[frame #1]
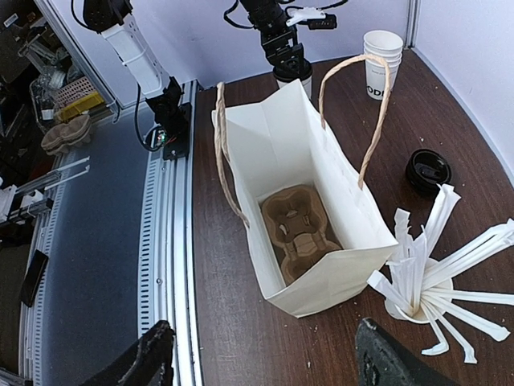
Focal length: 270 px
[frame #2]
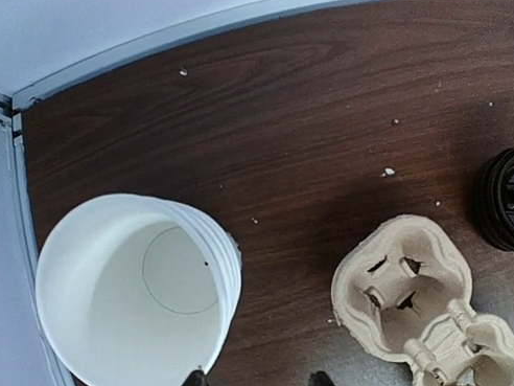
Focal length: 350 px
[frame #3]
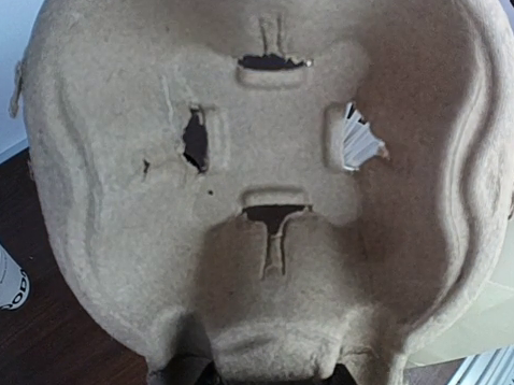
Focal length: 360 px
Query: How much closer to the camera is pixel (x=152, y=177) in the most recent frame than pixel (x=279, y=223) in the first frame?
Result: 403 millimetres
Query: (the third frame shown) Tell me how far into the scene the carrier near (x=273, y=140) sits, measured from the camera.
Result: roughly 100 millimetres
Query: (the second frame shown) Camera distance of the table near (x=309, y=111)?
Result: roughly 310 millimetres
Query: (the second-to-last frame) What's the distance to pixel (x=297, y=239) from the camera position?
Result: roughly 301 millimetres
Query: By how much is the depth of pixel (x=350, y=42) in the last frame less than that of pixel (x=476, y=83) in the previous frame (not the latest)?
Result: 221 millimetres
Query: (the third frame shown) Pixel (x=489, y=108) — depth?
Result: roughly 59 millimetres
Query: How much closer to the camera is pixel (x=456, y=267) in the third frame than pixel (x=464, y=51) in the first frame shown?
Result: 426 millimetres
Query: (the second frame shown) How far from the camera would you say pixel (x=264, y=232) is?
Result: roughly 304 millimetres
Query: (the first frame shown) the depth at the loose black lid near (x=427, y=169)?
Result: roughly 458 millimetres
